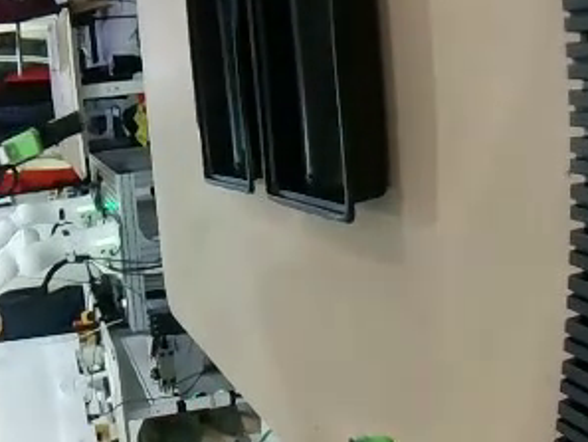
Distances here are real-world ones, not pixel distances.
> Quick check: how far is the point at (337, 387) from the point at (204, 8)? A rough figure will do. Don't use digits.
Thirty-five centimetres.
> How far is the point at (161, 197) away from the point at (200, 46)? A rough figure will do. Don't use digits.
Forty-two centimetres.
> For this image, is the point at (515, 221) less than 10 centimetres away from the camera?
No.
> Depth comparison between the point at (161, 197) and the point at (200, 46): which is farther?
The point at (161, 197).
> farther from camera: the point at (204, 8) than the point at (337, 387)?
Yes.
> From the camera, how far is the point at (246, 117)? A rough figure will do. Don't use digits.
Fifty-five centimetres.
